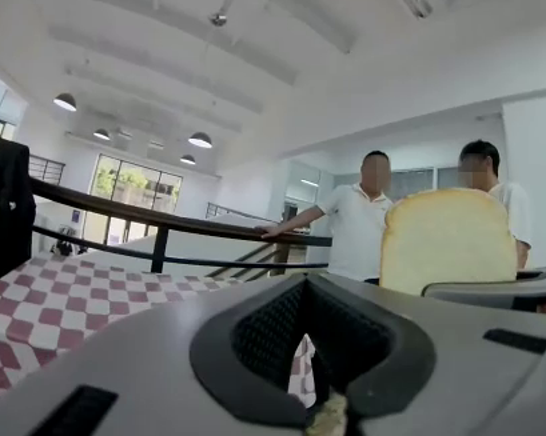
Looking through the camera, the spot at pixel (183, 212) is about 601.3 centimeters away.
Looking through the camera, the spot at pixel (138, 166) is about 555.3 centimeters away.
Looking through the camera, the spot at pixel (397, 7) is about 118.8 centimeters away.
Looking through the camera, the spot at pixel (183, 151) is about 583.3 centimeters away.
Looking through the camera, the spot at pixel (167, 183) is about 585.4 centimeters away.
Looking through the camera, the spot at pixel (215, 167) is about 619.8 centimeters away.
